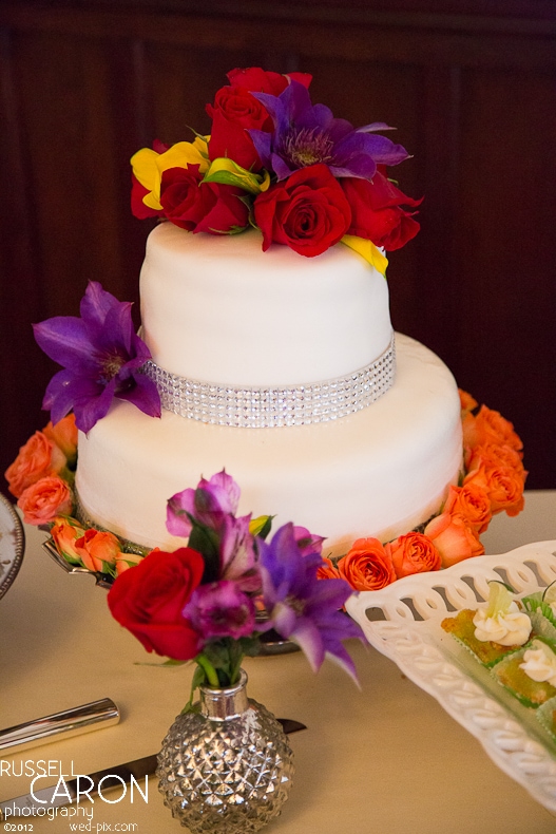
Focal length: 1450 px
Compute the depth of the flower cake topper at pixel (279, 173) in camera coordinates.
859 millimeters

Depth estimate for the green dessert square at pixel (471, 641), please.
802 millimeters

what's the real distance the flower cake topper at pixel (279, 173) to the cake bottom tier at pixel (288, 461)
171 millimeters

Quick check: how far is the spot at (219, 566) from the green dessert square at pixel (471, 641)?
163 millimeters

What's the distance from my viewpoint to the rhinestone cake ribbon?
884 millimeters

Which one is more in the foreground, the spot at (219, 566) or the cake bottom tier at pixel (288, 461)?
The spot at (219, 566)

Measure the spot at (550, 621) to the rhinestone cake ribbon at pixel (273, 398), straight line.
212 millimeters

